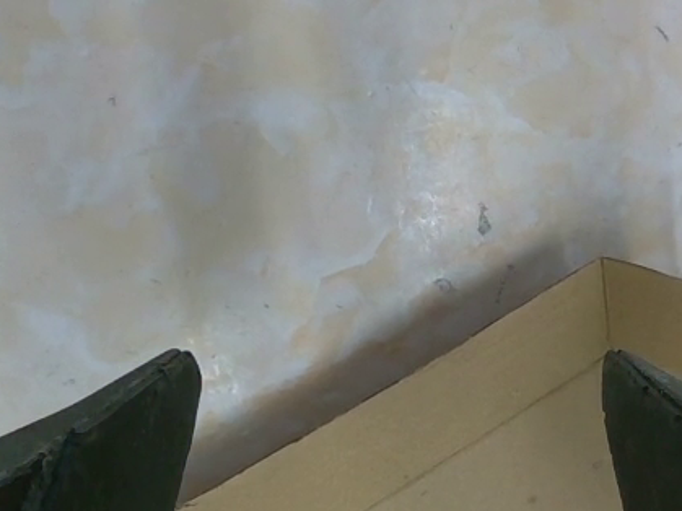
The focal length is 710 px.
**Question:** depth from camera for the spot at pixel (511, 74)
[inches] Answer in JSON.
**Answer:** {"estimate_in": 8.9}

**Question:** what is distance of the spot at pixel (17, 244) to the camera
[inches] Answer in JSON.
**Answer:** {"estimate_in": 7.8}

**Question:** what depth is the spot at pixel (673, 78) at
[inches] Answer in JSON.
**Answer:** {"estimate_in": 9.5}

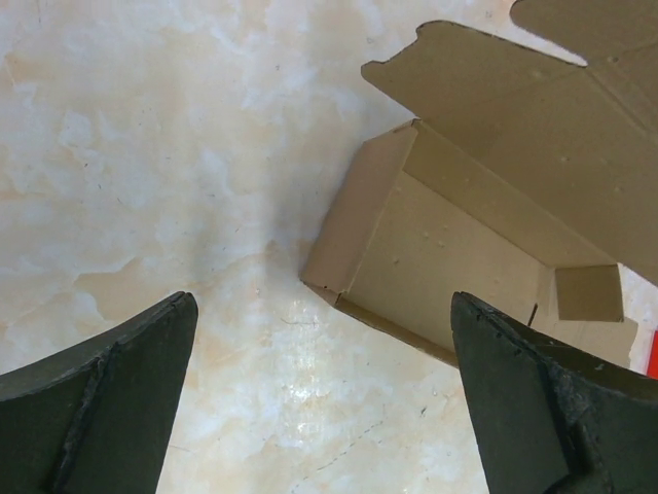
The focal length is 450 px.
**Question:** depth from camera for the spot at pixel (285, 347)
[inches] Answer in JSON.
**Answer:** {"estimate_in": 9.9}

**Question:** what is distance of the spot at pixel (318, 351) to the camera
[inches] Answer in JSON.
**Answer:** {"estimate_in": 10.2}

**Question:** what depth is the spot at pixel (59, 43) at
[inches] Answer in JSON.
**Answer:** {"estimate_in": 7.9}

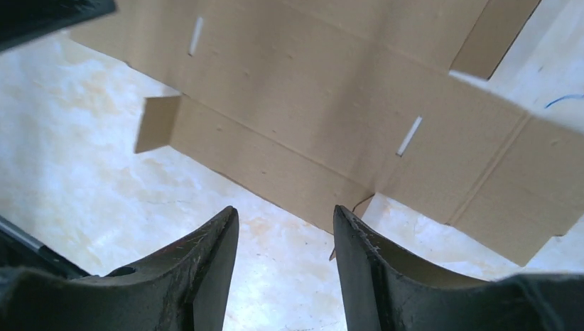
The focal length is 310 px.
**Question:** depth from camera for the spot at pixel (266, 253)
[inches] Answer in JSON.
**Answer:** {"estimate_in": 10.8}

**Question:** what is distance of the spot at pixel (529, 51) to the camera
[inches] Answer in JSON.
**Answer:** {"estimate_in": 7.0}

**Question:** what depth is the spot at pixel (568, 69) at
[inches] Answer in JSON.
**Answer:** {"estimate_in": 6.9}

